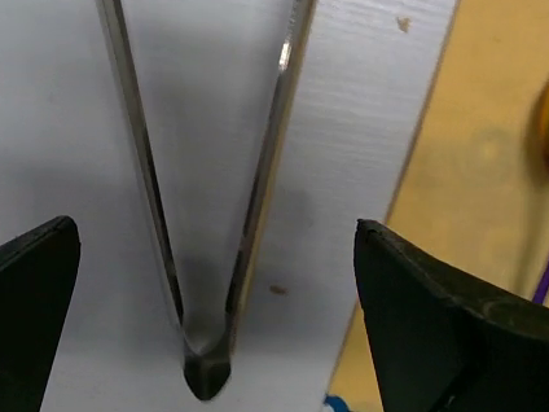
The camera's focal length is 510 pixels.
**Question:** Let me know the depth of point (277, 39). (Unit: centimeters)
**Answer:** 16.2

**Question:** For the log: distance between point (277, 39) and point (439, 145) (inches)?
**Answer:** 2.6

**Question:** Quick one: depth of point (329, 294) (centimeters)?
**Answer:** 19.9

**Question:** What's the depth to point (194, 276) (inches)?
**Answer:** 7.5

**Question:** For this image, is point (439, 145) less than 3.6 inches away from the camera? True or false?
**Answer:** false

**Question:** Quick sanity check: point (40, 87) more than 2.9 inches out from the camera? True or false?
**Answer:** true

